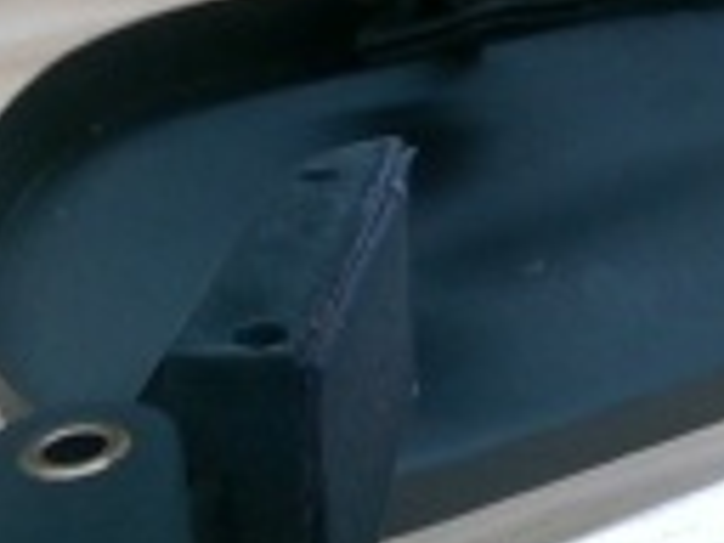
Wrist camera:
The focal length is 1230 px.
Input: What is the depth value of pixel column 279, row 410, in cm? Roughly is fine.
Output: Around 7 centimeters.
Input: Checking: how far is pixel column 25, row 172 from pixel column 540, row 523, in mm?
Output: They're about 158 millimeters apart.
